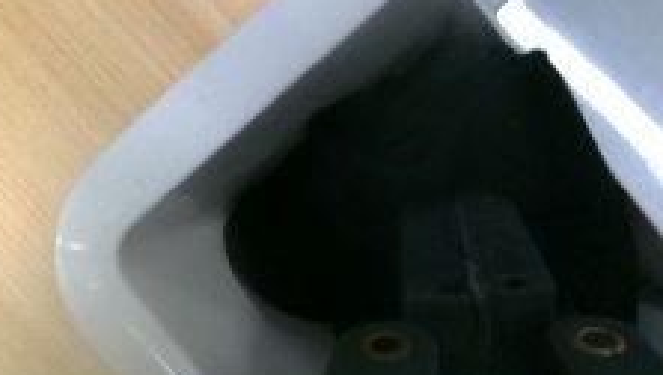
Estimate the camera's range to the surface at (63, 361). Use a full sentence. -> Measured from the camera, the surface at (63, 361) is 17.6 cm away.
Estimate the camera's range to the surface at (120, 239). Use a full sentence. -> Measured from the camera, the surface at (120, 239) is 8.2 cm away.
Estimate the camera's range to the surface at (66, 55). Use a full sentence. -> Measured from the camera, the surface at (66, 55) is 16.8 cm away.
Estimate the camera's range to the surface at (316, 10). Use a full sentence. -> Measured from the camera, the surface at (316, 10) is 7.6 cm away.
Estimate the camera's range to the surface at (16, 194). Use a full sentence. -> Measured from the camera, the surface at (16, 194) is 17.4 cm away.
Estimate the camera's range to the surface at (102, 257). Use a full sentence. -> Measured from the camera, the surface at (102, 257) is 8.2 cm away.
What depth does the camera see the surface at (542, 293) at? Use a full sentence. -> The depth of the surface at (542, 293) is 7.4 cm.
